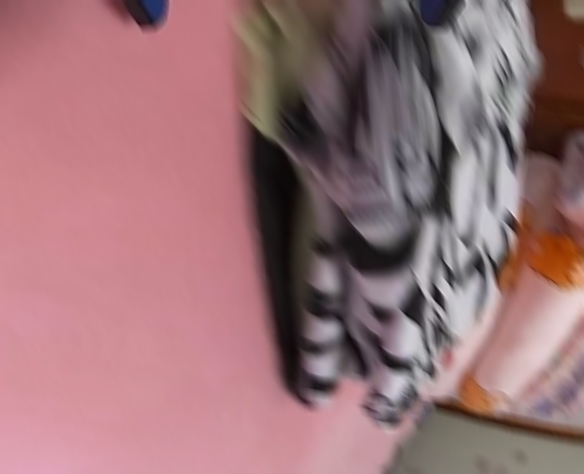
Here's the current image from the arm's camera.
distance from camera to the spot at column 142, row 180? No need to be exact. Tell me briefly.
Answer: Roughly 15 centimeters.
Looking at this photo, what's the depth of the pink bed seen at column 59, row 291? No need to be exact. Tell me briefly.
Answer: 14 centimeters from the camera.
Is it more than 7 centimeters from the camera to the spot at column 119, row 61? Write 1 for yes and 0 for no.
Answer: 1
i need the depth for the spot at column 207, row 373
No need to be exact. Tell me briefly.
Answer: 23 centimeters.
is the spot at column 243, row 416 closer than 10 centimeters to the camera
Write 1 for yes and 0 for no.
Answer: 0
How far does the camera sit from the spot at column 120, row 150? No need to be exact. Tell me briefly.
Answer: I'd estimate 14 centimeters.
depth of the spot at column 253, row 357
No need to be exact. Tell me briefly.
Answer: Somewhere near 27 centimeters.
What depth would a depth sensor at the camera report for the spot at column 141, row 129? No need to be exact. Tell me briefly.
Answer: It's about 14 centimeters away.
